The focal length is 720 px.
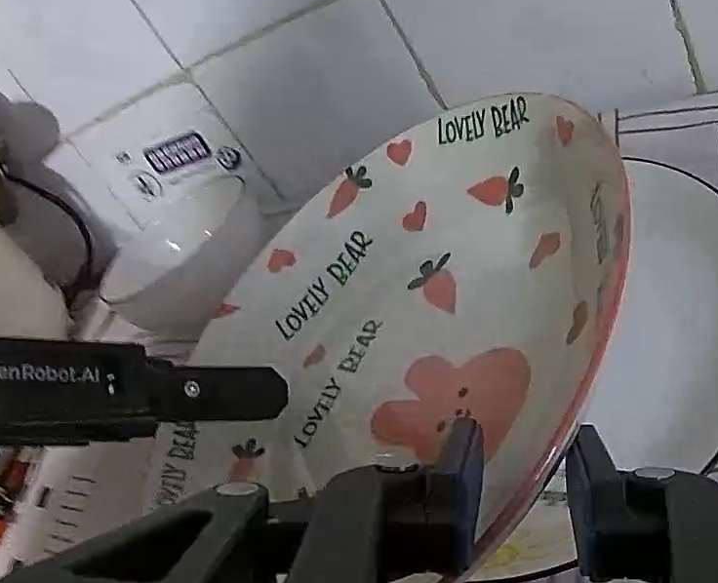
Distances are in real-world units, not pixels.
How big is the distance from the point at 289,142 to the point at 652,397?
299 millimetres

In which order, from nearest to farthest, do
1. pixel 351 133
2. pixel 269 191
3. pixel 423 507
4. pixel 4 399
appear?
pixel 423 507 → pixel 4 399 → pixel 351 133 → pixel 269 191

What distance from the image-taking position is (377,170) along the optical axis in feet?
0.804

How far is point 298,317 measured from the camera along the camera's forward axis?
24.5 centimetres

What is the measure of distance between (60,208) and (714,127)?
0.495m

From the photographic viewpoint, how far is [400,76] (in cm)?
39.7

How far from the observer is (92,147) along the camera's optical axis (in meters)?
0.517

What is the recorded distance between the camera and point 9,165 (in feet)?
1.826

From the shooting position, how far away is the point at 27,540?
385mm

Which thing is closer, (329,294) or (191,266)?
(329,294)

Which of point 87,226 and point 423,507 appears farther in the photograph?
point 87,226

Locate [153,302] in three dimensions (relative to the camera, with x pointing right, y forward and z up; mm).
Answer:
(-115, 395, -7)

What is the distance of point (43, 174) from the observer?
0.556 metres

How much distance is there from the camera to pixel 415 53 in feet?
1.261

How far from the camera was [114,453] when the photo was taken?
390mm

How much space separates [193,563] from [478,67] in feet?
1.143

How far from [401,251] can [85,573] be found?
0.554ft

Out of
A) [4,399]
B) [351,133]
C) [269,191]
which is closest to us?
[4,399]

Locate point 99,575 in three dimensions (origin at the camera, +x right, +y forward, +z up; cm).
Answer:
(-3.2, 7.6, -3.2)

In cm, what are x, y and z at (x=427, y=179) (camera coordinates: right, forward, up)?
(2.2, 23.1, 3.6)

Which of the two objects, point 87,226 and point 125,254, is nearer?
point 125,254

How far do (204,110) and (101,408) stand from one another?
29.2cm

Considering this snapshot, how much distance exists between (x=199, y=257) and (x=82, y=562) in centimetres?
31.9
